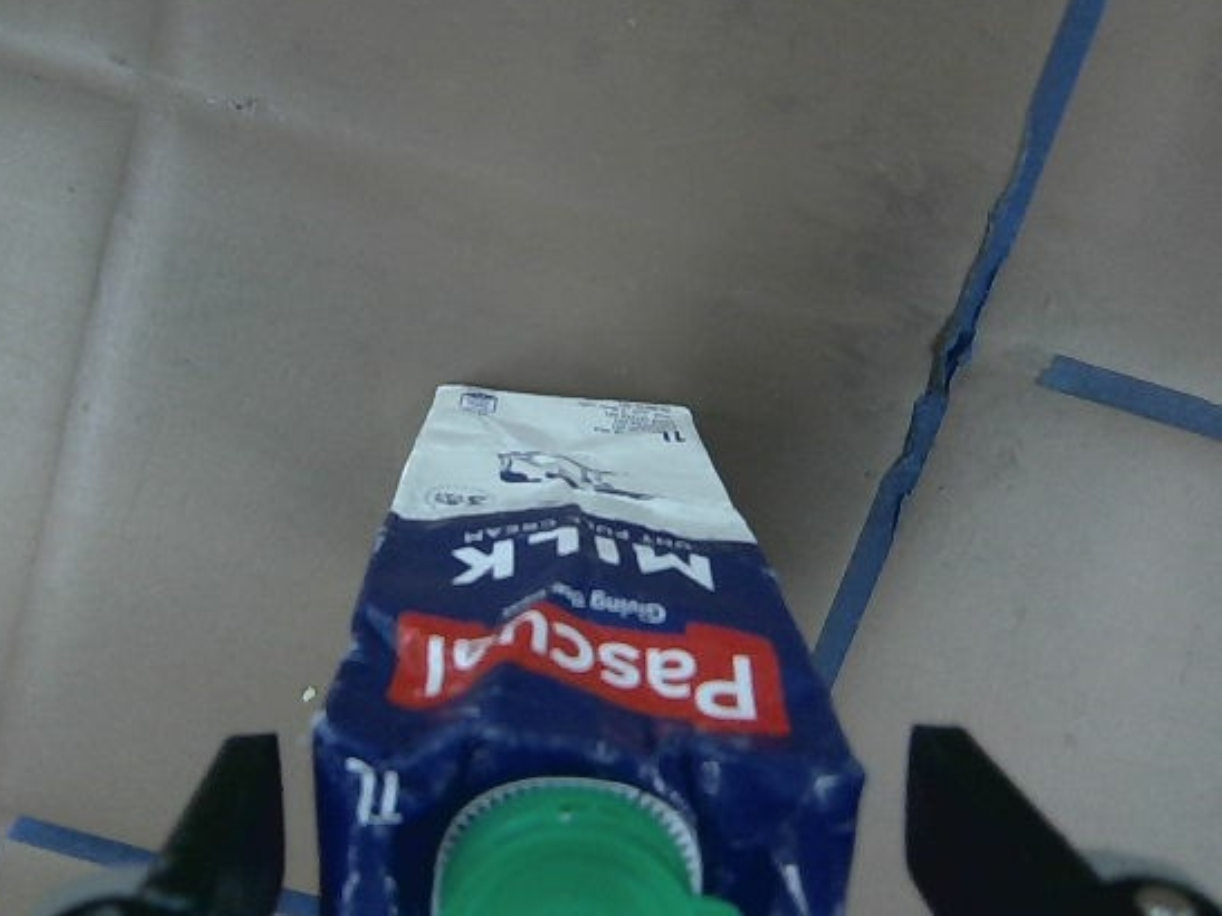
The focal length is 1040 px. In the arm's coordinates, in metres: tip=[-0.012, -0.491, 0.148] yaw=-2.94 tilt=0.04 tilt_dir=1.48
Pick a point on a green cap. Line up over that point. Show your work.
Green cap: at (564, 850)
Where the gripper would land: (557, 498)
Offset right in the picture ≈ -0.005 m
Offset up in the picture ≈ 0.010 m, after correcting for the viewing angle (in raw pixels, the point is below the landing spot)
Picture right, in the arm's axes = (cos(yaw), sin(yaw)) = (cos(-2.94), sin(-2.94)) = (-0.980, -0.200)
Picture up, in the arm's axes = (-sin(yaw), cos(yaw)) = (0.200, -0.980)
Move = offset right × picture right + offset up × picture up = -0.005 × (-0.980, -0.200) + 0.010 × (0.200, -0.980) = (0.007, -0.009) m
Goal = tip + move = (-0.012, -0.491) + (0.007, -0.009) = (-0.005, -0.500) m
Length of the move = √(0.007² + (-0.009)²) = 0.011 m
Lined up before the move (within 0.02 m)? 0.011 < 0.02, so yes
